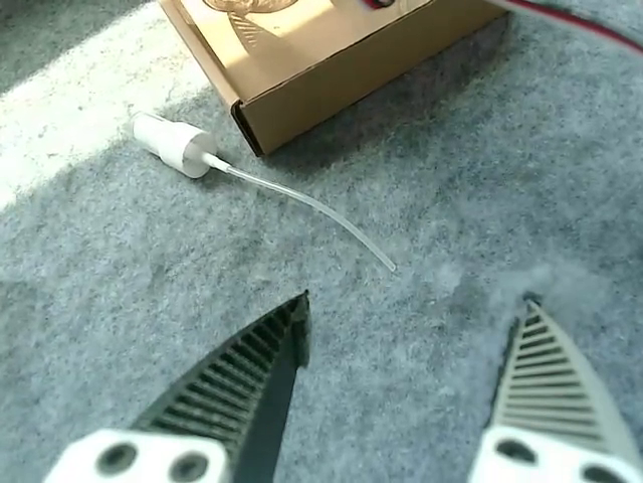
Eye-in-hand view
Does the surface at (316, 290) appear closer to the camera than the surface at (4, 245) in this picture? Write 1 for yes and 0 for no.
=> 1
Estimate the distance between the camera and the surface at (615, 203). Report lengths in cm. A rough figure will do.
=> I'd estimate 19 centimeters.
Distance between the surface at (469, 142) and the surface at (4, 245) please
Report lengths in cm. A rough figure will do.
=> ~23 centimeters
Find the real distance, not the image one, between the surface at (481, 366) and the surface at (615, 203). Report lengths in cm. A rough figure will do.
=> Best guess: 9 centimeters.
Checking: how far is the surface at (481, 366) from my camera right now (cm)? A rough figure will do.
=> Roughly 18 centimeters from the viewpoint.
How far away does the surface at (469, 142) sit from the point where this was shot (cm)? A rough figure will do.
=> About 21 centimeters from the camera.
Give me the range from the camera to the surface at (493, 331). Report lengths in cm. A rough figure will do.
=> I'd say 18 centimeters.
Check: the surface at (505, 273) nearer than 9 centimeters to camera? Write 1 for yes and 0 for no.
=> 0
